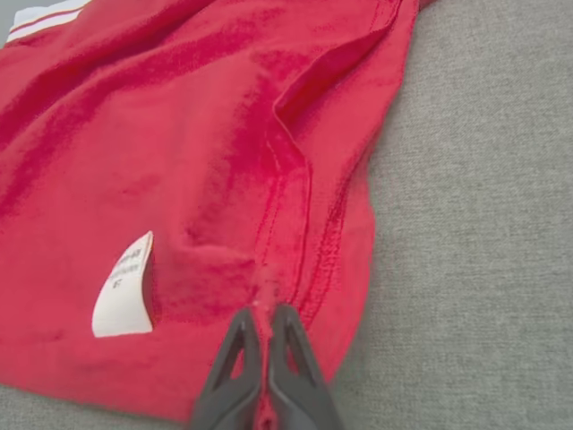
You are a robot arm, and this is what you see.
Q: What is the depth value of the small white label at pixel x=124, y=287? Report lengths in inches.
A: 5.8
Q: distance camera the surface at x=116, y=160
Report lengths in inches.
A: 8.5
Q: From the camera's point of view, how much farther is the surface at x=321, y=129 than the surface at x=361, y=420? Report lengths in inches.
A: 2.5
